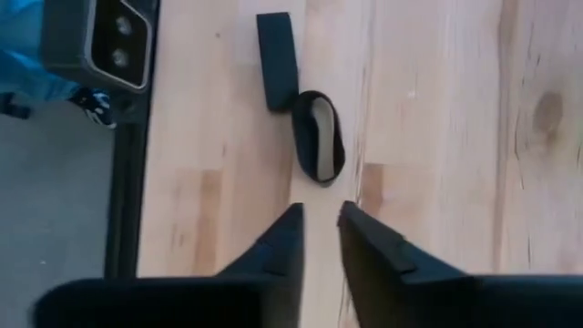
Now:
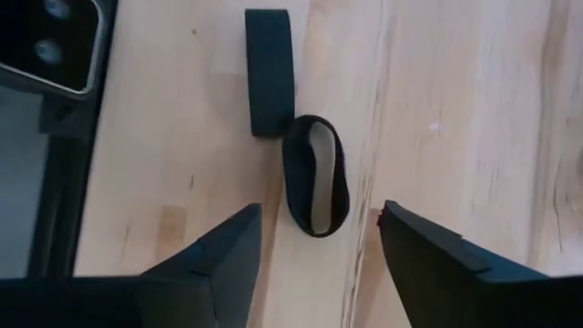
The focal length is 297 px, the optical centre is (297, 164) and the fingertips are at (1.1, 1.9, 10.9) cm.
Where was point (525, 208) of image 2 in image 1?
[491, 155]
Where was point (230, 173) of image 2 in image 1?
[253, 141]
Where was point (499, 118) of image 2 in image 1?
[465, 84]
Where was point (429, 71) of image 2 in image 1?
[405, 50]
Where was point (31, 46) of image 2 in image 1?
[110, 55]
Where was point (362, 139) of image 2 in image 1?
[354, 107]
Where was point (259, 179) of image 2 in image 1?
[275, 144]
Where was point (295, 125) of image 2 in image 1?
[300, 101]
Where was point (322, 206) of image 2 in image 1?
[325, 161]
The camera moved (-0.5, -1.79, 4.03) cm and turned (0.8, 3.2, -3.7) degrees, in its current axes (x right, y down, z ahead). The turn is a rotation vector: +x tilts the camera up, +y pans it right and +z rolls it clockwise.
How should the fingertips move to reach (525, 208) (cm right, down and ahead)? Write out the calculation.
Same point in image 1: (491, 155)
Lens distortion: small
With the camera's turn undone = (491, 155) rotated by (-0.8, -3.2, 3.7) degrees = (468, 171)
Disparity in x = 468 − 525 = -57 px
Pixels from centre = 468 − 297 = 171 px
Depth = (focal length × move right − pixels from centre × move ahead) ÷ disparity = (297 × (-0.5) − 171 × 4.03) ÷ (-57) = (-148.5 − 689.13) ÷ (-57) = -837.63 ÷ (-57) = 14.7 cm
Right of the camera = (x − centre x) × depth ÷ focal length = (525 − 297) × 14.7 ÷ 297 = 11.3 cm
Down from the camera = (y − centre y) × depth ÷ focal length = (208 − 164) × 14.7 ÷ 297 = 2.2 cm
From the fingertips = (right, down, depth) − fingertips = (11.3, 2.2, 14.7) − (1.1, 1.9, 10.9) = (10.2, 0.3, 3.8) cm
Is that point where the fingertips would close? no
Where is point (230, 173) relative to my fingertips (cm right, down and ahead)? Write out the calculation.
Same point in image 1: (253, 141)
Lens distortion: small
With the camera's turn undone = (253, 141) rotated by (-0.8, -3.2, 3.7) degrees = (237, 142)
Disparity in y = 142 − 173 = -31 px
Pixels from centre = 142 − 164 = -22 px
Depth = (focal length × move down − pixels from centre × move ahead) ÷ disparity = (297 × (-1.79) − (-22) × 4.03) ÷ (-31) = (-531.63 − (-88.66)) ÷ (-31) = -442.97 ÷ (-31) = 14.3 cm
Right of the camera = (x − centre x) × depth ÷ focal length = (230 − 297) × 14.3 ÷ 297 = -3.2 cm
Down from the camera = (y − centre y) × depth ÷ focal length = (173 − 164) × 14.3 ÷ 297 = 0.4 cm
From the fingertips = (right, down, depth) − fingertips = (-3.2, 0.4, 14.3) − (1.1, 1.9, 10.9) = (-4.3, -1.5, 3.4) cm
Is that point where the fingertips would close? no
